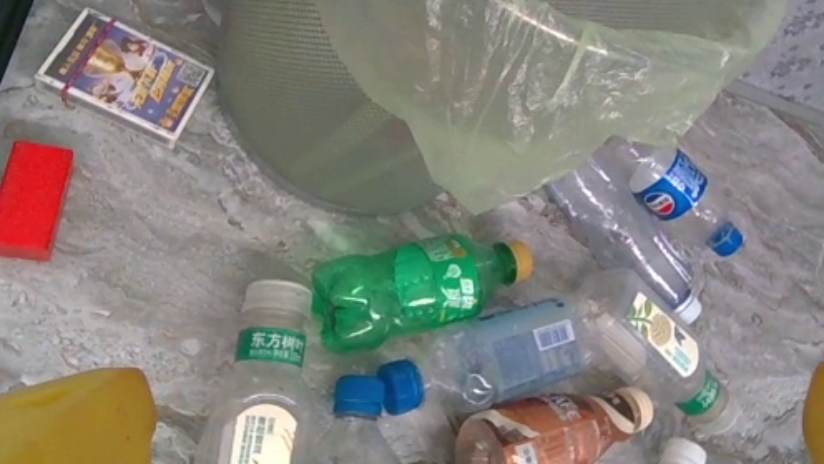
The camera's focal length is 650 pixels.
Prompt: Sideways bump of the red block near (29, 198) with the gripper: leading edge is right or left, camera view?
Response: left

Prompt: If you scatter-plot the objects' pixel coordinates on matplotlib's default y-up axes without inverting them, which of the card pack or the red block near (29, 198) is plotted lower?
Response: the card pack

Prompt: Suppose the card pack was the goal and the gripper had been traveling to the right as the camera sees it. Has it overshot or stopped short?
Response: overshot

